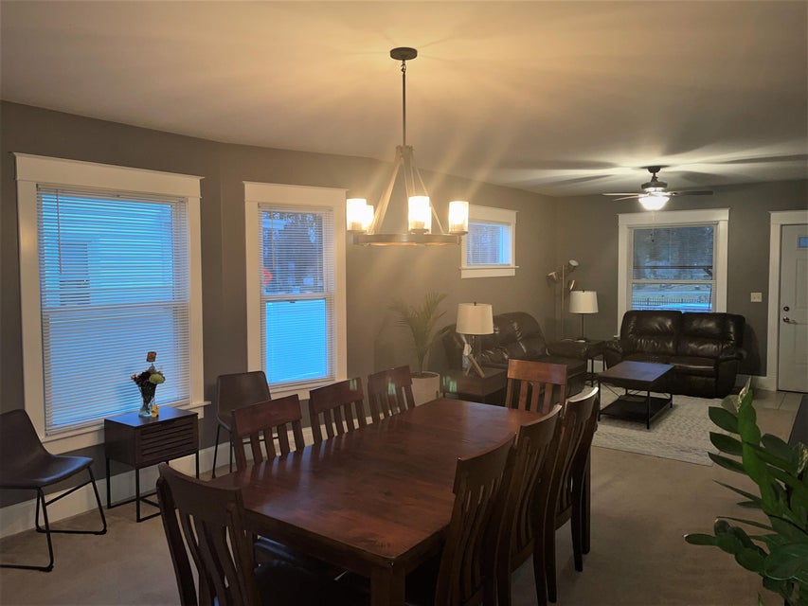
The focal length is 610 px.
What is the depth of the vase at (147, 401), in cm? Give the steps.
Edges: (148, 382), (145, 416)
True size: about 22.6 cm
Apparent size = sqrt((148 - 145)^2 + (416 - 382)^2) = 34 px
Depth = focal length * true size / apparent size = 610 * 22.6 / 34 = 405.5 cm
